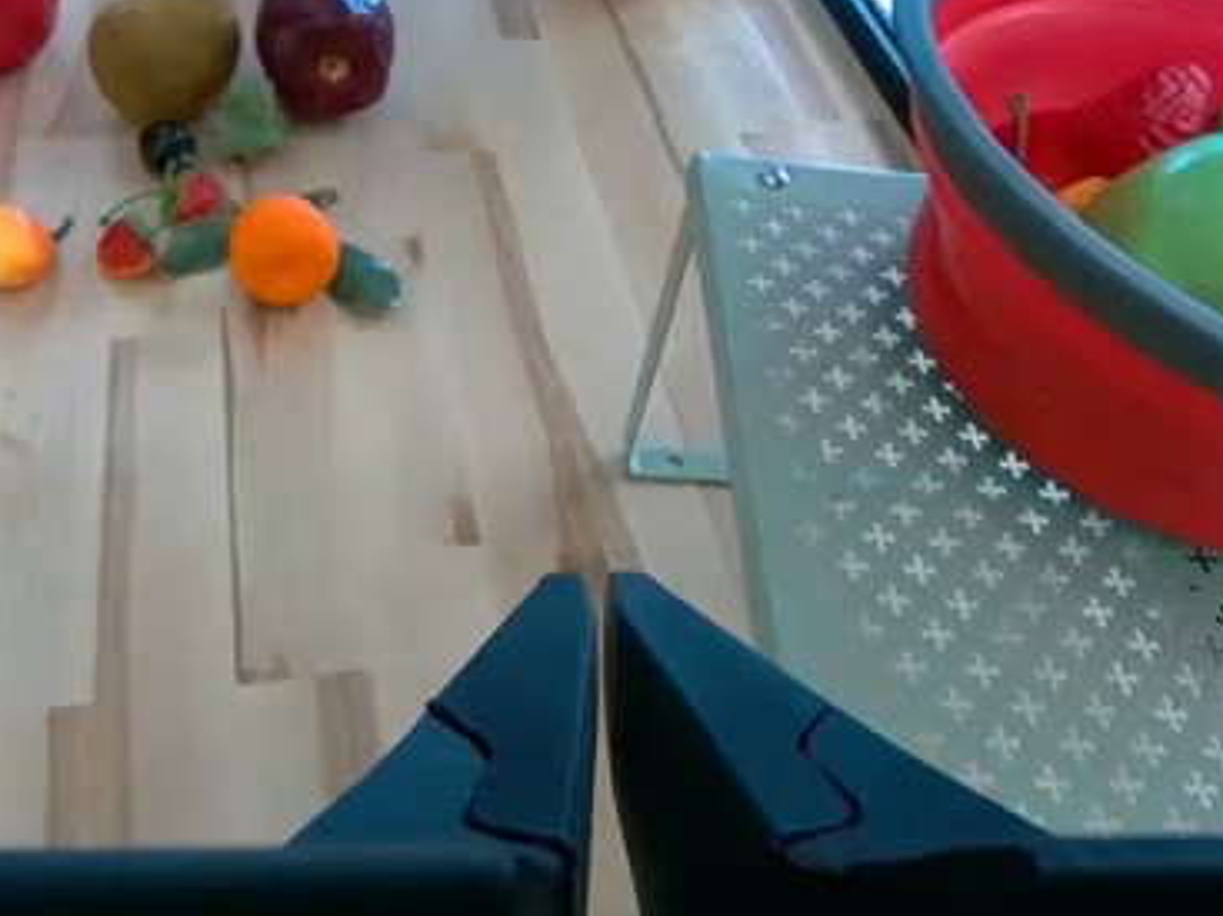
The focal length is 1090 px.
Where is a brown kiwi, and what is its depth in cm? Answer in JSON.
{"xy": [164, 38], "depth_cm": 47.7}
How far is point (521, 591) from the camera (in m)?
0.380
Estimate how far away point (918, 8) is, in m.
0.227
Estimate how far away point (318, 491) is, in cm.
39.4
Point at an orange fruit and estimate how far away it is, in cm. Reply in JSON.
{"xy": [281, 241], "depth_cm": 42.5}
